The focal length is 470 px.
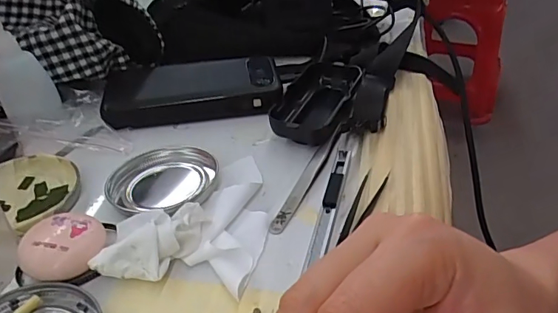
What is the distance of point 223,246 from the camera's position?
282 mm

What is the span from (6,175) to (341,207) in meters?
0.254

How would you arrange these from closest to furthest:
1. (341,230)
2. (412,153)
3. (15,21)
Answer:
(341,230)
(412,153)
(15,21)

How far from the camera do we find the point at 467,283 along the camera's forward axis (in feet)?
0.487

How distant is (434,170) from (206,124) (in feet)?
0.649

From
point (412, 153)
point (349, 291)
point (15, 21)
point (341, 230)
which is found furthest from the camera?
point (15, 21)

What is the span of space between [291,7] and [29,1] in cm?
25.2

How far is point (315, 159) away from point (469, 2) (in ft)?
5.067

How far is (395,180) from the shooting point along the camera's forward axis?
325 millimetres

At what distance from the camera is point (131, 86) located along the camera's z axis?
431 mm

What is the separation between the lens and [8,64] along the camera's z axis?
1.279 feet

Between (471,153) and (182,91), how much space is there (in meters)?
0.297

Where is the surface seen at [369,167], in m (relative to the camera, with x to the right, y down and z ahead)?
(0.067, 0.009, 0.342)

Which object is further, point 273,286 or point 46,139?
point 46,139

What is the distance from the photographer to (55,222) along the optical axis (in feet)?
0.949

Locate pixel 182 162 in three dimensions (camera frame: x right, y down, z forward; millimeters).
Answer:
(-75, 5, 368)

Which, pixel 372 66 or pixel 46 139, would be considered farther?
pixel 372 66

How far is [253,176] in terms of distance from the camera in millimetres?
345

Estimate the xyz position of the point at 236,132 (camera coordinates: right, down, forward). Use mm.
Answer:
(-35, -20, 402)

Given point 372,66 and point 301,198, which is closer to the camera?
point 301,198

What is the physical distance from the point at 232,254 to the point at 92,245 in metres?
0.084

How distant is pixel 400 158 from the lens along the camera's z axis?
346 millimetres

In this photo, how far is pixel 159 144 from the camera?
39.2 cm
